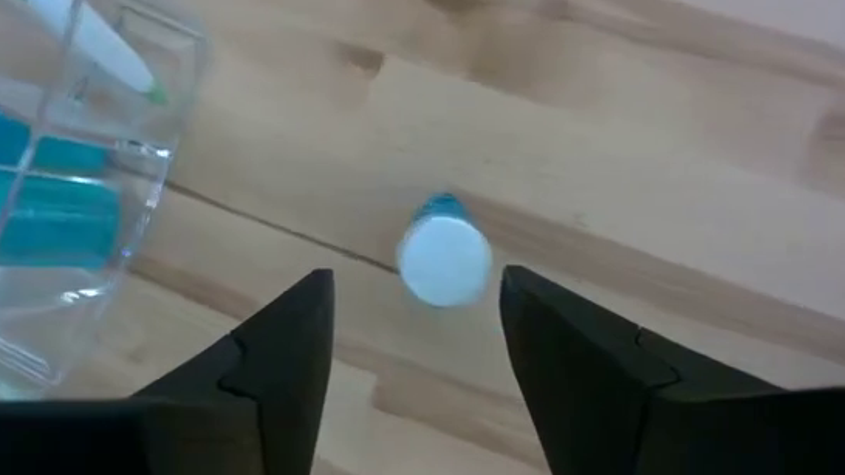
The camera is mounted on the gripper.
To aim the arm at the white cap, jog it 0.2 in to the right and 0.0 in up.
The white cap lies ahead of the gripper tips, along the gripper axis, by 0.7 in.
